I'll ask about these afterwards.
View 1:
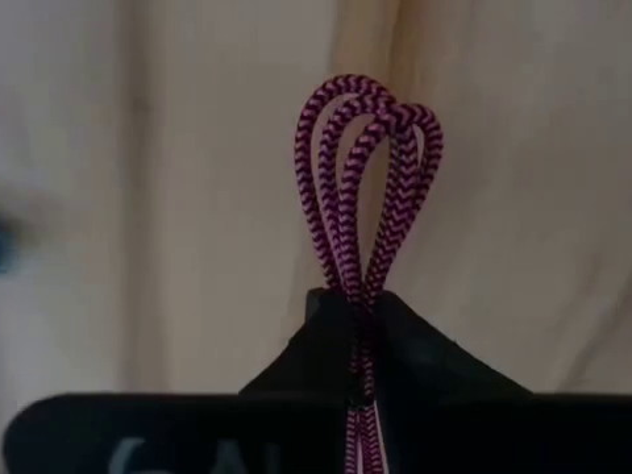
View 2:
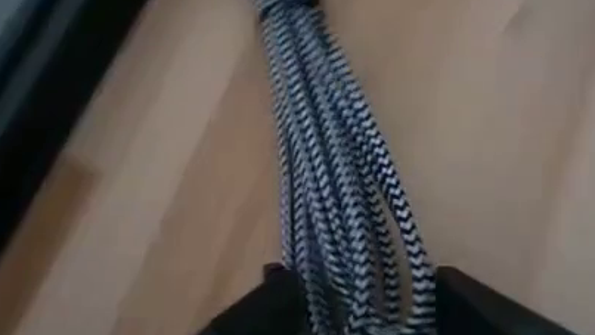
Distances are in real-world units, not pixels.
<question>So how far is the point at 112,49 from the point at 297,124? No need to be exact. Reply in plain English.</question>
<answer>Approximately 8 cm.</answer>
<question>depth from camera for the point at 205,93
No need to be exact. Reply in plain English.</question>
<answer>It's roughly 15 cm from the lens.</answer>
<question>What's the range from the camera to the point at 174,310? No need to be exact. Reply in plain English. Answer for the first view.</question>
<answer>It's roughly 16 cm from the lens.</answer>
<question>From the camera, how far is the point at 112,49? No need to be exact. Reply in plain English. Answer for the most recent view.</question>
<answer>Around 16 cm.</answer>
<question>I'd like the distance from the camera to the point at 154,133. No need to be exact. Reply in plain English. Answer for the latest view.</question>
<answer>I'd say 15 cm.</answer>
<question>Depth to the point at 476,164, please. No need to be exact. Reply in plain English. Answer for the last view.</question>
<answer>12 cm, roughly.</answer>
